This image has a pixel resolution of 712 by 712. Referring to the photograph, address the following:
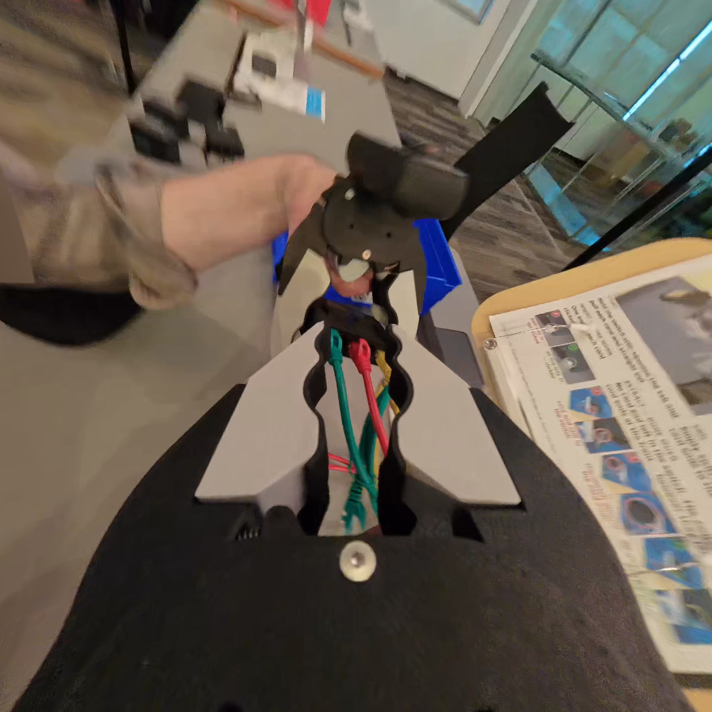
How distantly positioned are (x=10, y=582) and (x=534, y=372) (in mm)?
475

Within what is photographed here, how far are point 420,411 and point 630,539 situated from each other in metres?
0.247

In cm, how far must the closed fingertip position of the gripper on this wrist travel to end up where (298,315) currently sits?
8.9

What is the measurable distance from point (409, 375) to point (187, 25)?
5.012 feet

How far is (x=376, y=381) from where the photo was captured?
18.47 inches

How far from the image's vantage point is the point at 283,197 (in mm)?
273

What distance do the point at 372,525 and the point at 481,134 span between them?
5172 millimetres

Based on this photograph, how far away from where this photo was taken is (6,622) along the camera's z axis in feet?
0.731

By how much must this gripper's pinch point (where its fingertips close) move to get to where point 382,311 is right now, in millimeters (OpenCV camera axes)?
(24, -27, 128)

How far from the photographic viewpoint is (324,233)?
214 mm

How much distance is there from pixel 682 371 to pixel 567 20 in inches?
233.88

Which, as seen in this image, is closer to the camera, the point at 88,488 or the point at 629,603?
the point at 629,603

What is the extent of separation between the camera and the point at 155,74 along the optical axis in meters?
0.773

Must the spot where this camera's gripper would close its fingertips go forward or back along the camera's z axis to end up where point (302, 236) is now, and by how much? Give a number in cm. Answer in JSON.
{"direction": "forward", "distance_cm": 6.2}

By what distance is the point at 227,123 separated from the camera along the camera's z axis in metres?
0.773

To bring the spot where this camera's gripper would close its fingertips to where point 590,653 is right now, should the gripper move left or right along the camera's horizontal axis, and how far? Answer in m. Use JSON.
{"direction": "right", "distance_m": 0.031}

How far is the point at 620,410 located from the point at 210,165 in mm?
826

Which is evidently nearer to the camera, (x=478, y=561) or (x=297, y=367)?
(x=478, y=561)

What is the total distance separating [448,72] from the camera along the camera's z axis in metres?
4.058

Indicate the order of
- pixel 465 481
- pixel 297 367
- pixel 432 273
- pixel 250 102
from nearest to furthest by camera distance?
pixel 465 481 → pixel 297 367 → pixel 432 273 → pixel 250 102

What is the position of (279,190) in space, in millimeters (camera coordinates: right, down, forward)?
(-70, -150, 271)

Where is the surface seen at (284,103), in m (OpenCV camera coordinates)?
(-0.227, -0.800, 0.945)

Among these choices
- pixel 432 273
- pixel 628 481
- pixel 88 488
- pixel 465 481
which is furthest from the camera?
pixel 432 273

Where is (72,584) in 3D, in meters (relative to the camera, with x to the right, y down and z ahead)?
(-0.232, 0.186, 0.244)

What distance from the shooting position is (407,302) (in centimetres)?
25.4

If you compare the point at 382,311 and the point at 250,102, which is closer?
the point at 382,311

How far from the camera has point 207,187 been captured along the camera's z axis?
27.5cm
